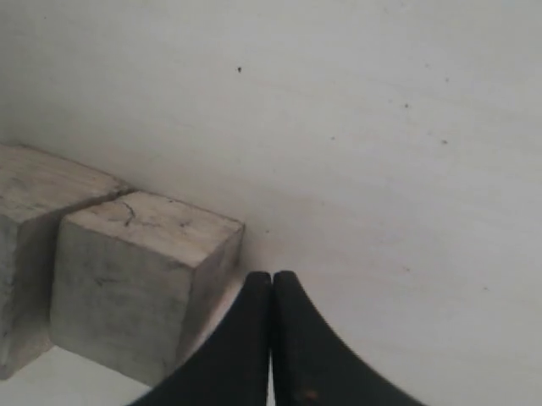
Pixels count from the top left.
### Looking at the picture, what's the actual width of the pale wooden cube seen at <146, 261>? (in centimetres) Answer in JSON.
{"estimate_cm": 4.5}

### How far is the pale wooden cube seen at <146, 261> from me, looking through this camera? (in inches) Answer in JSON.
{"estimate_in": 4.2}

